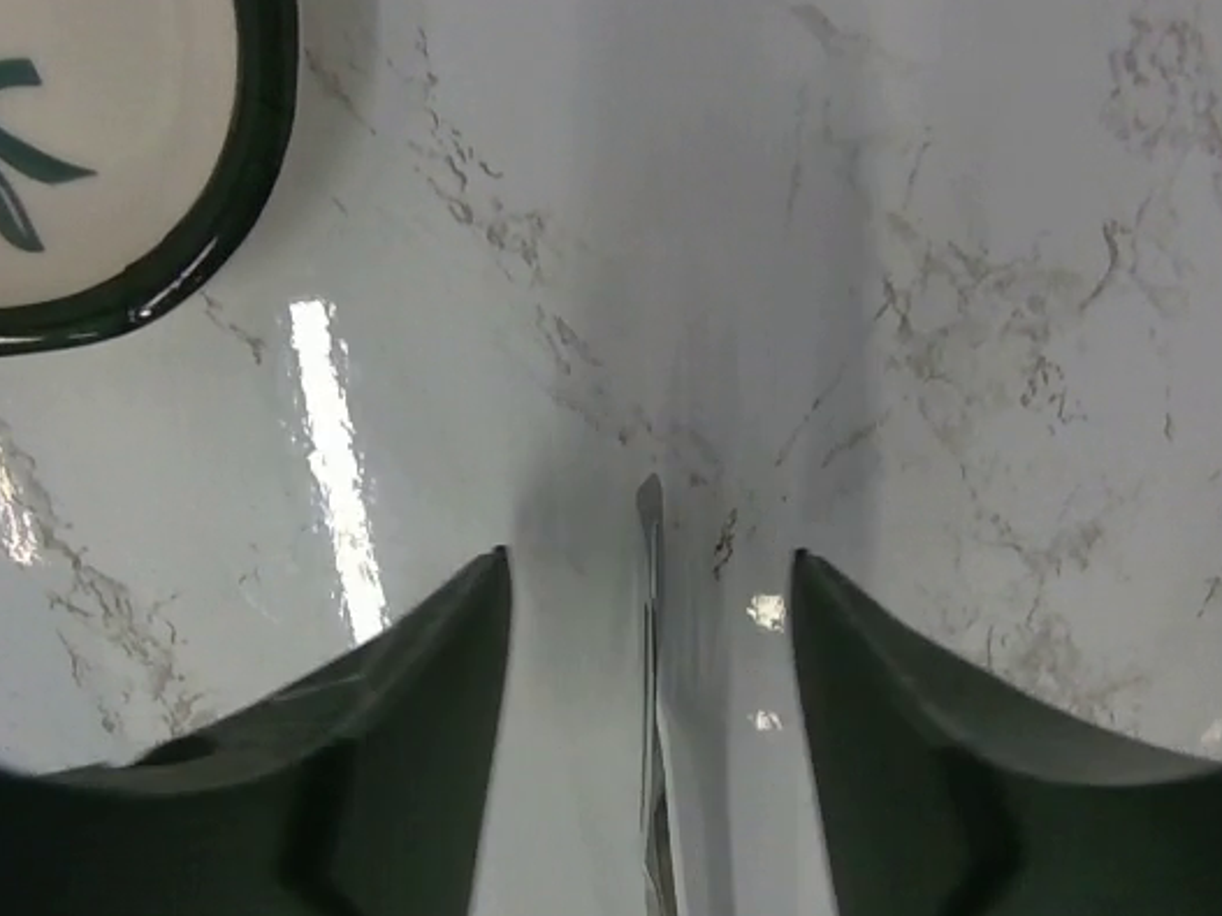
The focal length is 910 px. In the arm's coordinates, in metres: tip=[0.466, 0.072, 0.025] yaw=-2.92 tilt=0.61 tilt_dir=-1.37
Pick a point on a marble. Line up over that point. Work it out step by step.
Marble: at (954, 230)
Going straight down, the gripper lands at: (646, 553)
Gap right in the picture ≈ 0.049 m
Gap up in the picture ≈ 0.055 m
Picture right, in the arm's axes = (cos(yaw), sin(yaw)) = (cos(-2.92), sin(-2.92)) = (-0.976, -0.220)
Picture up, in the arm's axes = (-sin(yaw), cos(yaw)) = (0.220, -0.976)
Move = gap right · picture right + gap up · picture up = 0.049 · (-0.976, -0.220) + 0.055 · (0.220, -0.976) = (-0.036, -0.064) m
Target = tip + move = (0.466, 0.072) + (-0.036, -0.064) = (0.430, 0.008) m
Distance to move = √((-0.036)² + (-0.064)²) = 0.073 m
Lined up already (within 0.02 m)? 0.073 ≥ 0.02, so no
